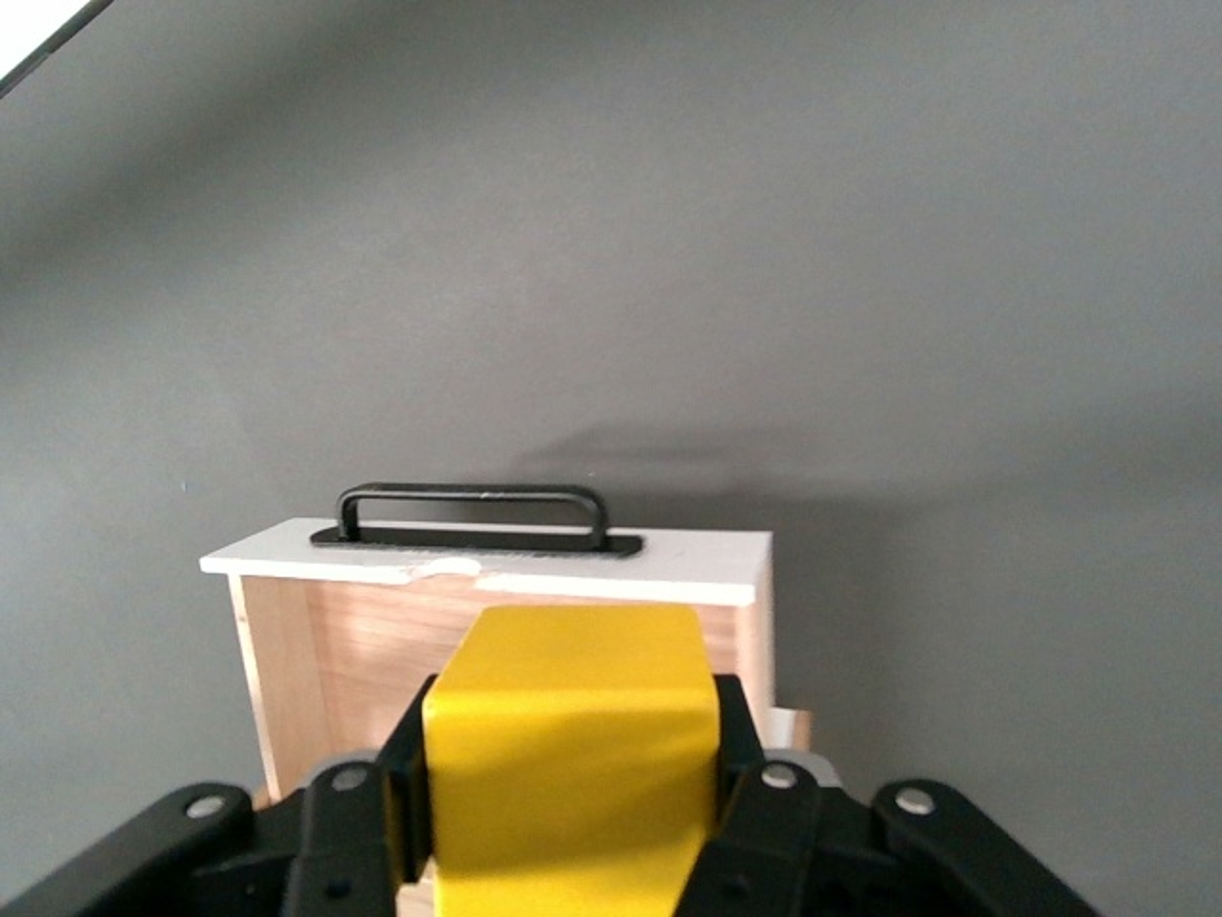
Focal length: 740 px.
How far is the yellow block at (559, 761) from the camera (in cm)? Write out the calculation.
True size ≈ 4.7 cm
Edge pixels: (428, 761), (715, 761)
Apparent size = 715 − 428 = 287 px
Distance = focal length × true size / apparent size = 740 × 4.7 / 287 = 12.1 cm
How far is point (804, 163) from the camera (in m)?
0.435
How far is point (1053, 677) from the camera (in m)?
0.488
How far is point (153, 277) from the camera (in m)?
0.585
